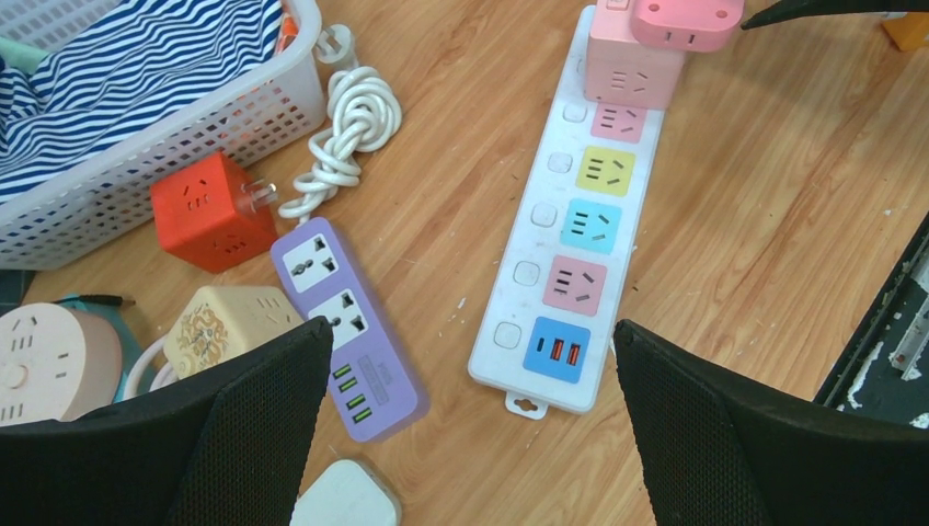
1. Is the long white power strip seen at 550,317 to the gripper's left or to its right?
right
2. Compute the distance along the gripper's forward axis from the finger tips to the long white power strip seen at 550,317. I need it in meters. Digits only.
0.083
